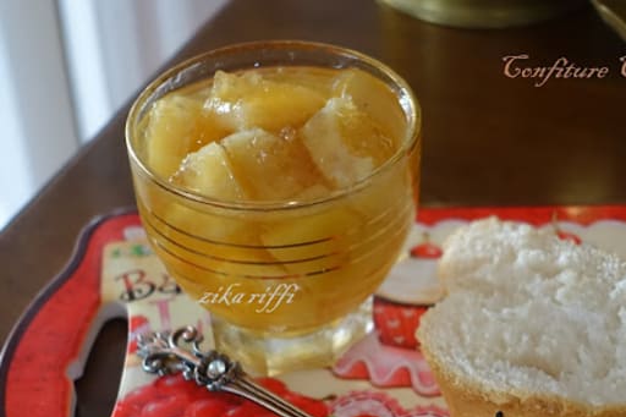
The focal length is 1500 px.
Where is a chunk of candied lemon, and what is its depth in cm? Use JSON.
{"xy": [261, 102], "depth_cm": 37.4}
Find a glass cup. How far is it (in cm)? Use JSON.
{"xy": [290, 215], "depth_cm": 35.8}
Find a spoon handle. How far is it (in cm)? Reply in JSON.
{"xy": [234, 383], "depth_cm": 38.3}
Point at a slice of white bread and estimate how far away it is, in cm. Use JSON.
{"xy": [586, 379], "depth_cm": 36.6}
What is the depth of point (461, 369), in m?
0.38
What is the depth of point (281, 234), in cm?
36.1
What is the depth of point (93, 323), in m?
0.41
